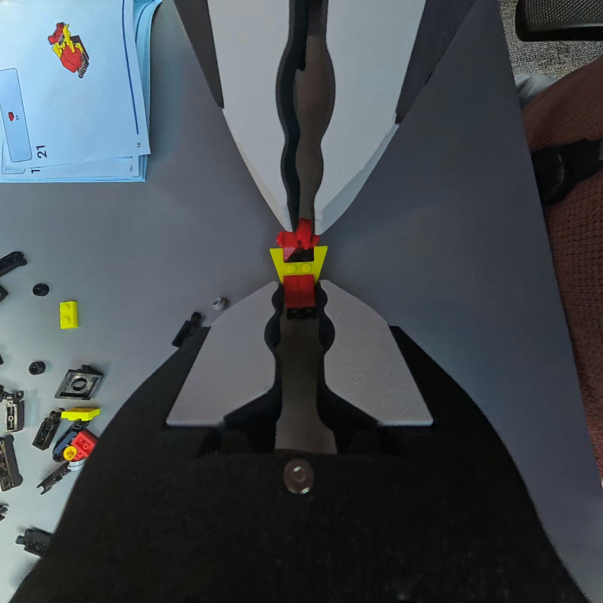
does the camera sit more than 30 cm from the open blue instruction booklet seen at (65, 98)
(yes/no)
No.
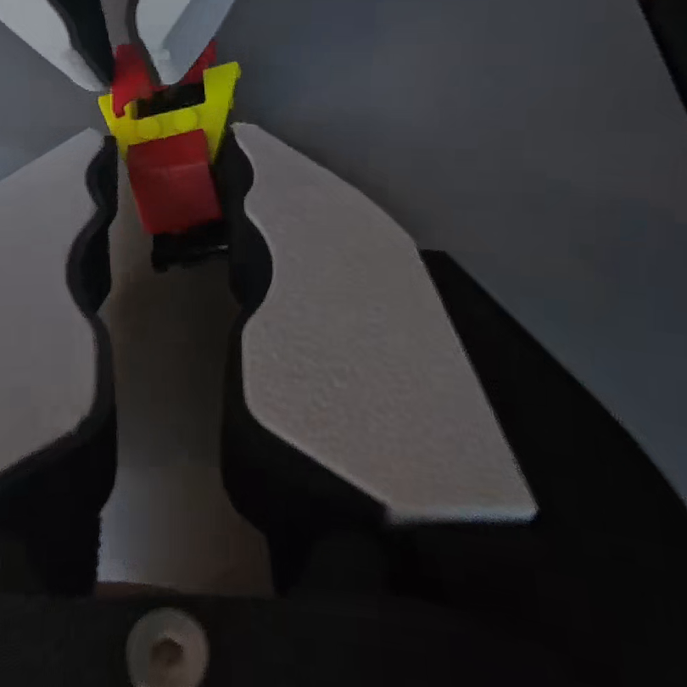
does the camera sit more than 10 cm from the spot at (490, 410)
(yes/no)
No.
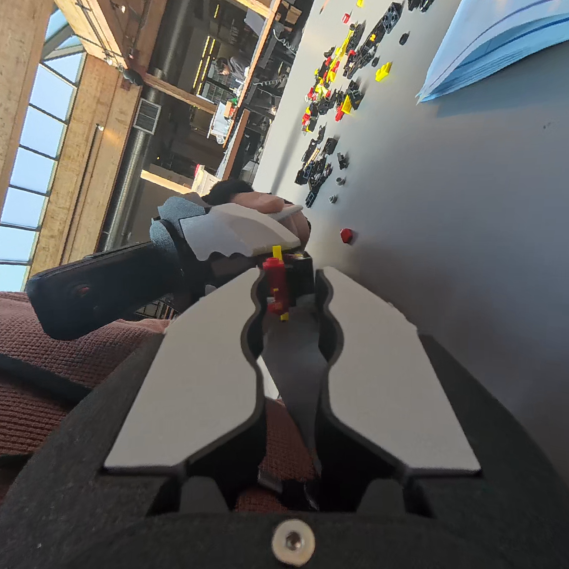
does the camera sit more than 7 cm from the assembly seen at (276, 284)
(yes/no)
Yes.
